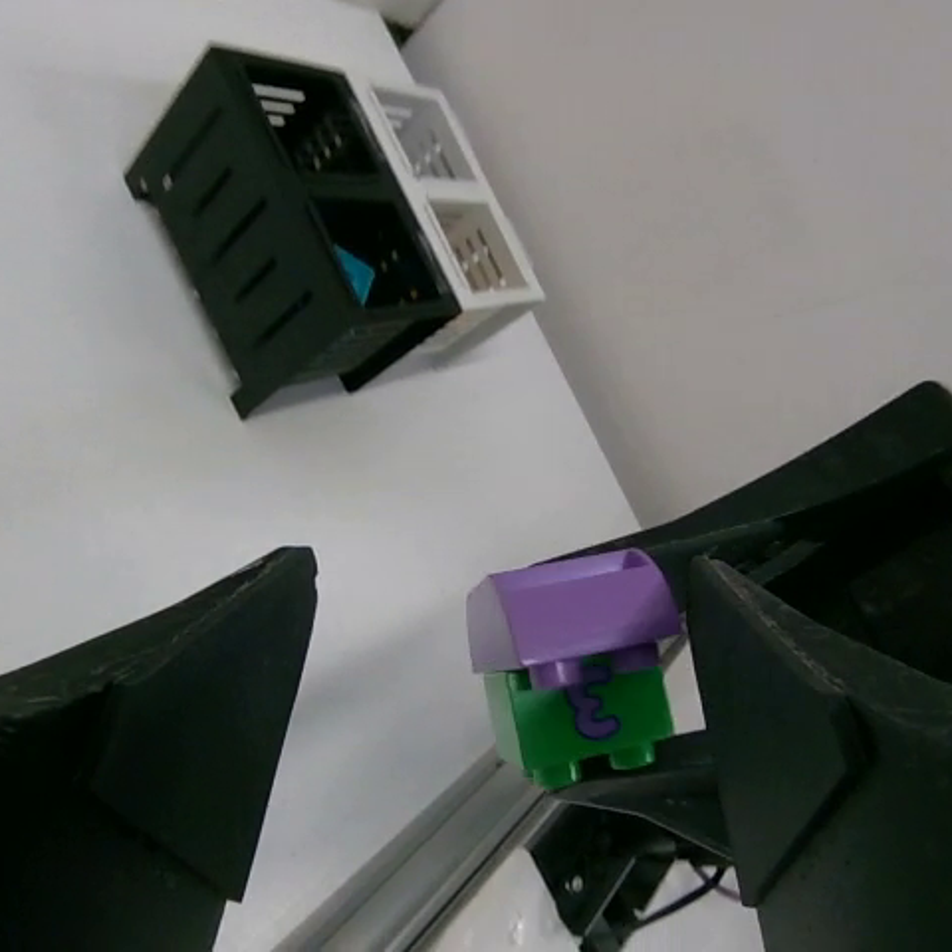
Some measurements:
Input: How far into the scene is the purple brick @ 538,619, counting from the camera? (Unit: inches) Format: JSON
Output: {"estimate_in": 5.6}
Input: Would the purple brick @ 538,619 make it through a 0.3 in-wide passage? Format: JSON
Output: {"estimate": false}
